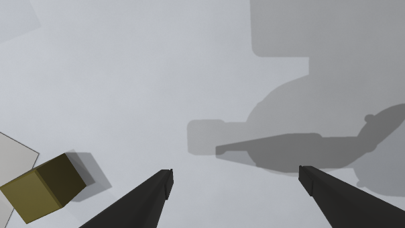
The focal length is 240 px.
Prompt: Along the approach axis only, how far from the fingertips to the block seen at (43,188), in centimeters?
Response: approx. 1.0 cm

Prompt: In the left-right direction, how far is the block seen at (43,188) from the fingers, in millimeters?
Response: 124 mm to the left

